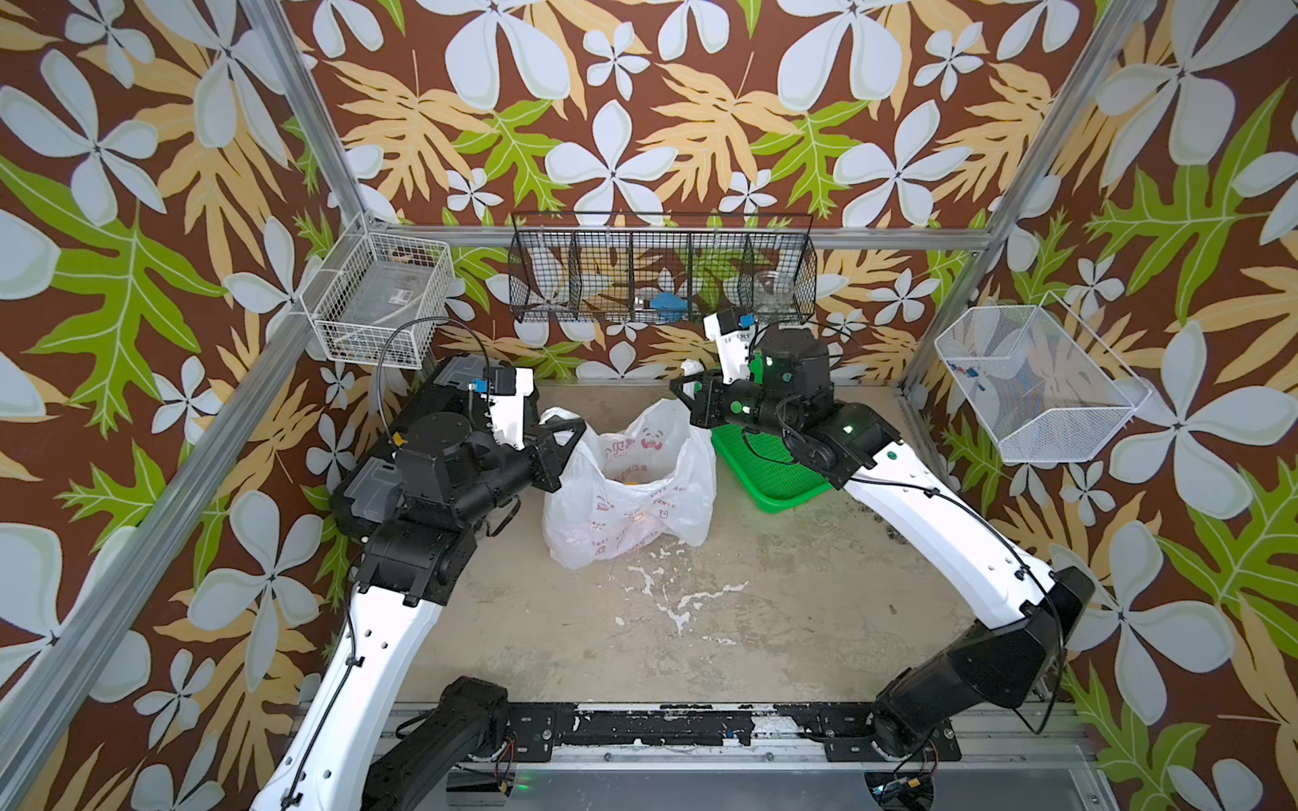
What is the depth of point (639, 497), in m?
0.692
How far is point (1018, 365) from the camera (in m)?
0.895
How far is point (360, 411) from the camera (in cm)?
96.1
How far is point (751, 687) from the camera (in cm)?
80.4
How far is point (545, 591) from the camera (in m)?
0.909
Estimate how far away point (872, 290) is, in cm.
107.1
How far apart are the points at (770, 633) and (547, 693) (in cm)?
38.7
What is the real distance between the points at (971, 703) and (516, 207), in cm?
100.5
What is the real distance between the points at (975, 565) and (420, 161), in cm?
99.4
